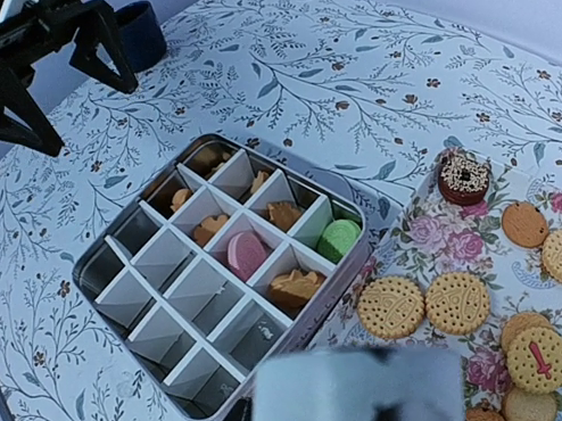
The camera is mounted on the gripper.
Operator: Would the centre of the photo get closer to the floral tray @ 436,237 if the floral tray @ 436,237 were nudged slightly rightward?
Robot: No
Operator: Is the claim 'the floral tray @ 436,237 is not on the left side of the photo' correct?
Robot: Yes
